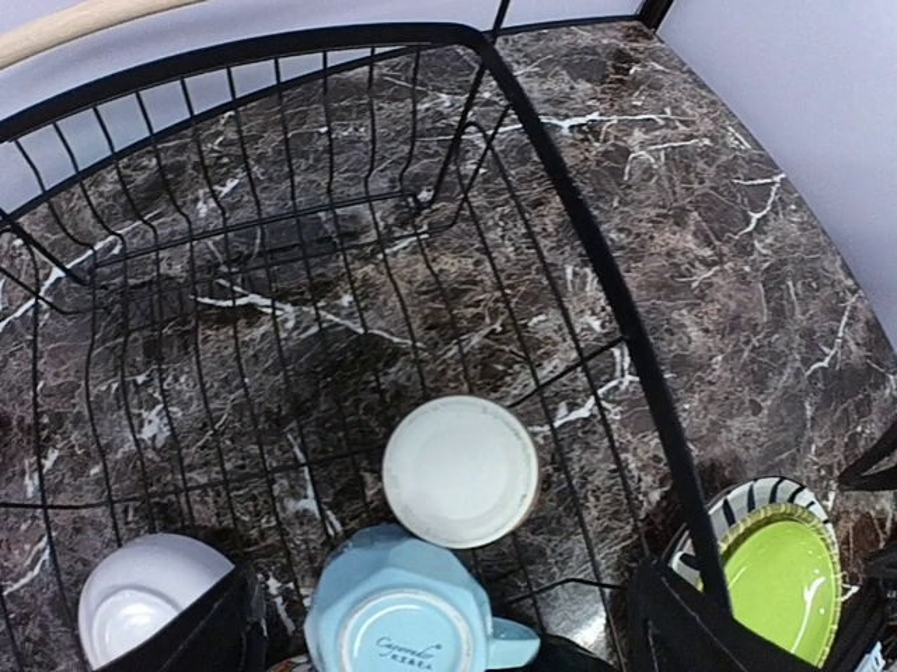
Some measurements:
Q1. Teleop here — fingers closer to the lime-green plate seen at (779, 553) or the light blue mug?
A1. the light blue mug

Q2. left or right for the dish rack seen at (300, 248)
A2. left

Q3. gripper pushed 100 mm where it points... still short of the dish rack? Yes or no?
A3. yes

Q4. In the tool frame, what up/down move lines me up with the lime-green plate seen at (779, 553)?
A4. down 161 mm

